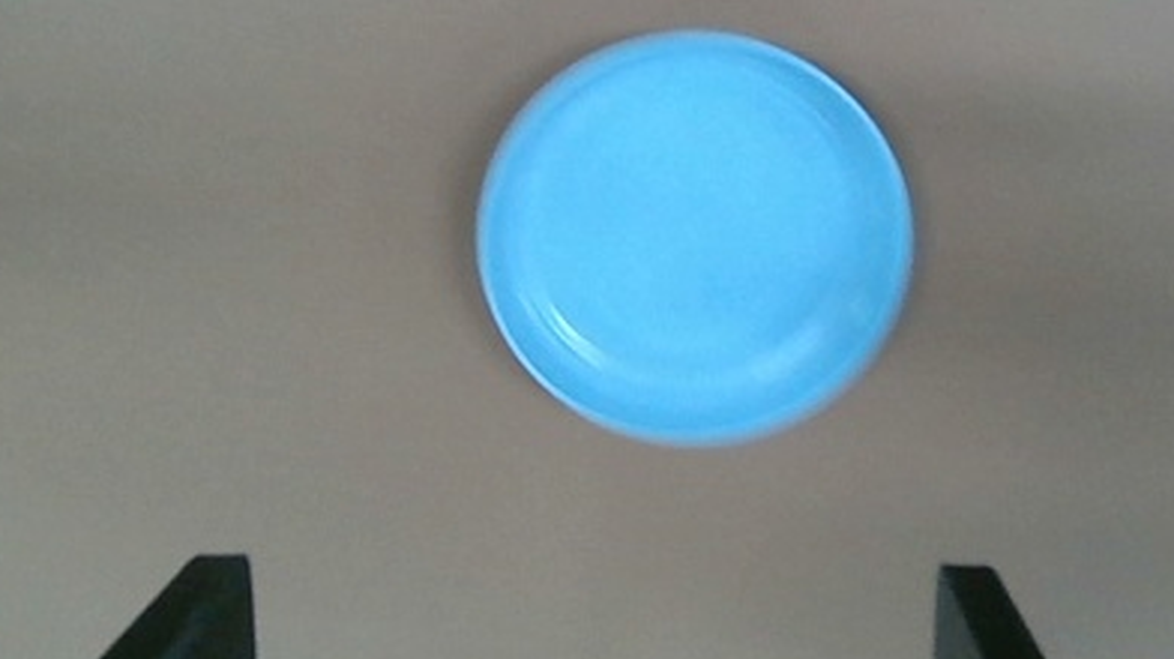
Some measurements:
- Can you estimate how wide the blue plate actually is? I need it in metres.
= 0.206
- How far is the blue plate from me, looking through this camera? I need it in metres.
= 0.555
